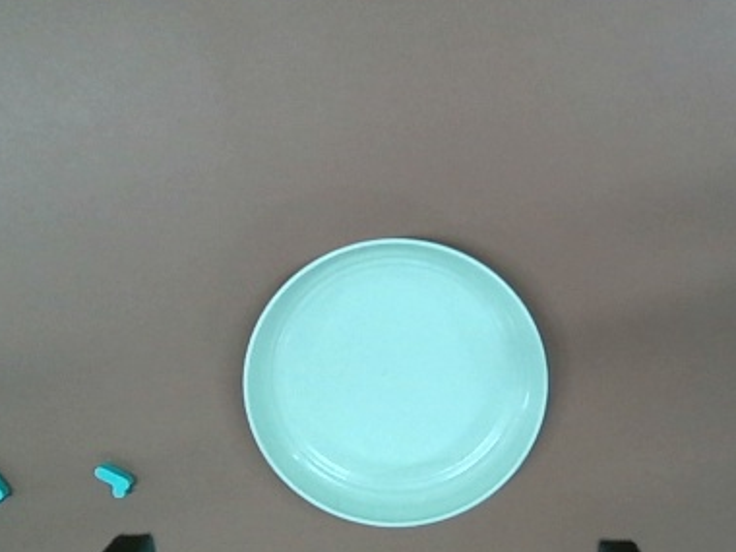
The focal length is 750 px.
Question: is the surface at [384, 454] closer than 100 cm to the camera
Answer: yes

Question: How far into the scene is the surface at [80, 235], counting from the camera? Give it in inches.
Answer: It's 19.9 in away.

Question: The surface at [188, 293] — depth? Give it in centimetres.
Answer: Roughly 50.9 cm.

